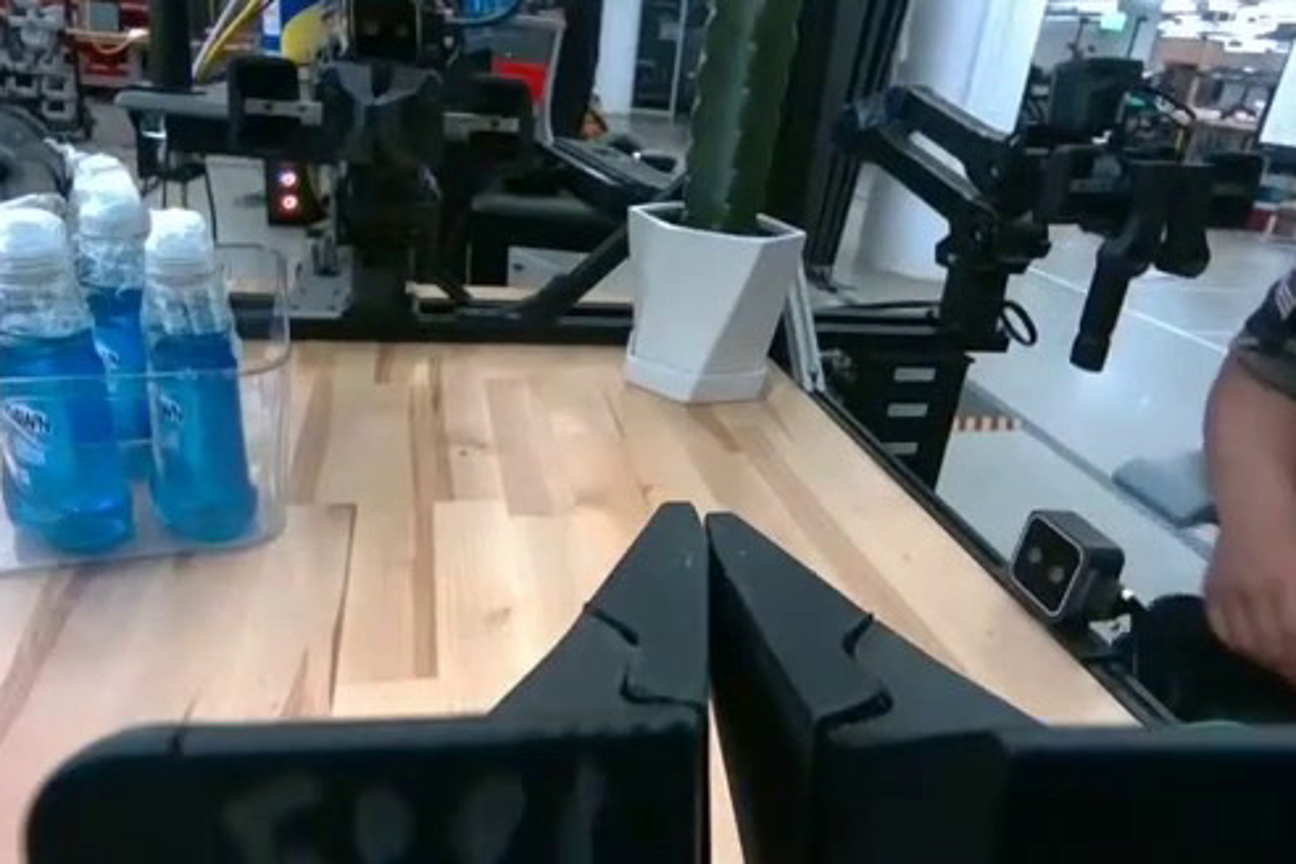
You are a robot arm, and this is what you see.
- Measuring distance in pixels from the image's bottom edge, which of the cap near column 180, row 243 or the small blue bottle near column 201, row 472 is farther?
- the cap
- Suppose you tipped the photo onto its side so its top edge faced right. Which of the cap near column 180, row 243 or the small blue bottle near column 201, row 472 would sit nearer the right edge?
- the cap
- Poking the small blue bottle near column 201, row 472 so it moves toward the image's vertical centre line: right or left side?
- left
